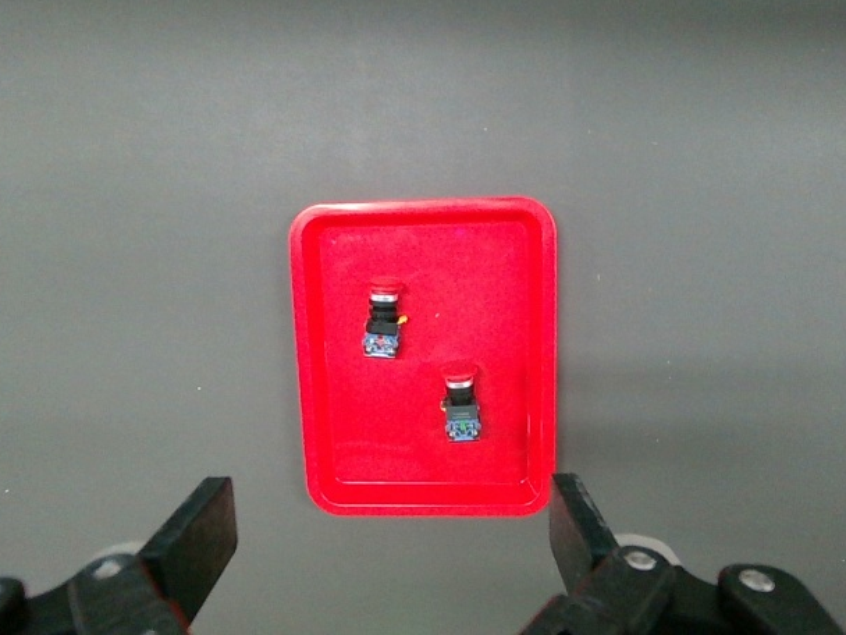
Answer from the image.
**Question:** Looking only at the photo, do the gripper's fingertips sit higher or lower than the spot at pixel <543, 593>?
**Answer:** Higher

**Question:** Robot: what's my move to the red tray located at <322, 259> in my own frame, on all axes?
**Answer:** Left by 102 millimetres, up by 76 millimetres, forward by 411 millimetres

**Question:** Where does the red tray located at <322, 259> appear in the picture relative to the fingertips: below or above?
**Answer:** Above

